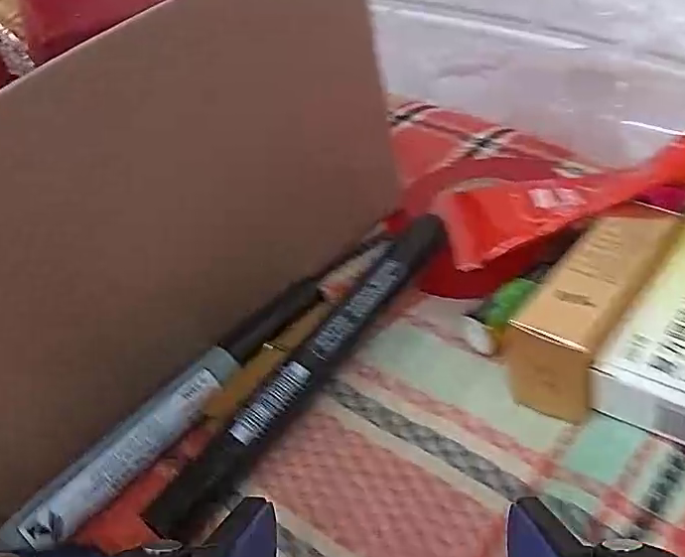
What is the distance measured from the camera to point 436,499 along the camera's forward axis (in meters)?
0.199

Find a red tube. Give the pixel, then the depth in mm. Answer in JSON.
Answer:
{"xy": [576, 200], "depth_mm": 253}

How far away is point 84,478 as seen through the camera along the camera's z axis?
0.677 feet

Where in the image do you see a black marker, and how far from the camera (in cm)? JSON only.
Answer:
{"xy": [318, 348], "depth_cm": 22.8}

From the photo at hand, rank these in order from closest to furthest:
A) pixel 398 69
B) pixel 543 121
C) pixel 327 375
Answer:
1. pixel 327 375
2. pixel 543 121
3. pixel 398 69

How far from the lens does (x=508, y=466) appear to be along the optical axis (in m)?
0.203

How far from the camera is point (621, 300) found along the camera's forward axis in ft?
0.696

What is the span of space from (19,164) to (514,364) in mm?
149

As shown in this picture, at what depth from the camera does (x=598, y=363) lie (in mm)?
200

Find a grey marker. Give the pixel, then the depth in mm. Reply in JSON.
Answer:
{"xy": [139, 448], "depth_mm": 216}

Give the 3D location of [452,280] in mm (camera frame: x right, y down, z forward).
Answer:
(39, 1, 266)

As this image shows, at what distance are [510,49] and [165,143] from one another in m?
0.227

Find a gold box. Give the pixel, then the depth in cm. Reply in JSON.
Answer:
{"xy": [586, 309], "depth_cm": 20.9}

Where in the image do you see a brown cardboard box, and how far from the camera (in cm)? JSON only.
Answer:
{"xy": [99, 249], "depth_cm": 20.4}

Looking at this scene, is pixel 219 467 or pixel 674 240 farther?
pixel 674 240

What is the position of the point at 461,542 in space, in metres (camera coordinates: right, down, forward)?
(0.031, 0.070, 0.187)

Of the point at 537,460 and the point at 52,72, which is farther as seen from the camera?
the point at 537,460

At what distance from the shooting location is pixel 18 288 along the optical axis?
189mm

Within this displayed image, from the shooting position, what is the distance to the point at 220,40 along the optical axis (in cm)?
20.8

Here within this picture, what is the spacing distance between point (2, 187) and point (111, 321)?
0.057 m

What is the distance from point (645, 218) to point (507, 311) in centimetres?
5.9

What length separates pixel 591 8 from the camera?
323 millimetres
